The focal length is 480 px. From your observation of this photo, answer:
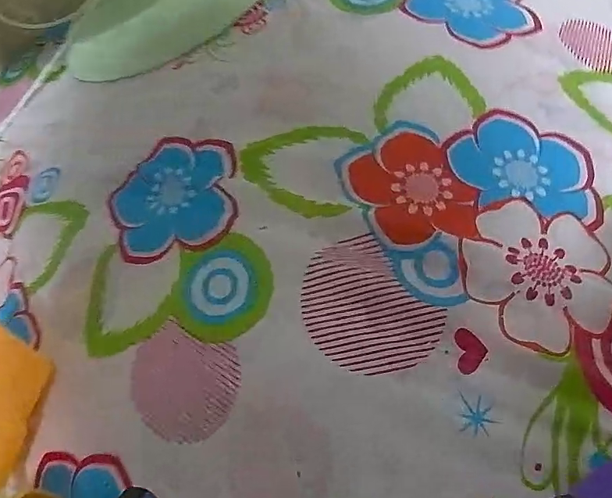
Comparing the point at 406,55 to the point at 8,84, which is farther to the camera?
the point at 8,84

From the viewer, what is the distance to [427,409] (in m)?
0.173

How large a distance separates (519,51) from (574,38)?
4.5 cm

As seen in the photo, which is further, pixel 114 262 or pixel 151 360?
pixel 114 262

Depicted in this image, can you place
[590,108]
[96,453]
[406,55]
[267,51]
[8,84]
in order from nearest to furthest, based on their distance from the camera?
[96,453] < [590,108] < [406,55] < [267,51] < [8,84]

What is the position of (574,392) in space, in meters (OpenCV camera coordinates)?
(0.107, 0.053, 0.163)

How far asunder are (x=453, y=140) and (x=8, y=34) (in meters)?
0.424

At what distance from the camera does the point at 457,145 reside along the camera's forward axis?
8.92 inches

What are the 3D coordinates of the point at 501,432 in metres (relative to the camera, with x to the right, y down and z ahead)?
(0.075, 0.068, 0.163)

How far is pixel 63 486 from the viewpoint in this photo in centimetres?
19.0

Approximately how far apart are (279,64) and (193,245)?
126mm

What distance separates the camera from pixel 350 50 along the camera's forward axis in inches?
10.75

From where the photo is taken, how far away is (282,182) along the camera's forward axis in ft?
0.773

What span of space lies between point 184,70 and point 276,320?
0.190 m

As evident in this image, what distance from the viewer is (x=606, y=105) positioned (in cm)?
22.4

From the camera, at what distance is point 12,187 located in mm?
293

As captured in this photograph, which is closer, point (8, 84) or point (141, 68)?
point (141, 68)

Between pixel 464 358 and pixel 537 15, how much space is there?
0.781 feet

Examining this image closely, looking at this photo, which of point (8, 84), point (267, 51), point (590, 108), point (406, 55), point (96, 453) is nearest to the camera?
point (96, 453)

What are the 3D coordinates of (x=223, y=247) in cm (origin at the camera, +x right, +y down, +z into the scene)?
(-3.9, -0.1, 22.5)

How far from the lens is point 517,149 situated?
0.720ft

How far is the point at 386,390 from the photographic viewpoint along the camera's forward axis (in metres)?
0.180

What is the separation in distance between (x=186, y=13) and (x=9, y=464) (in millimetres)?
300
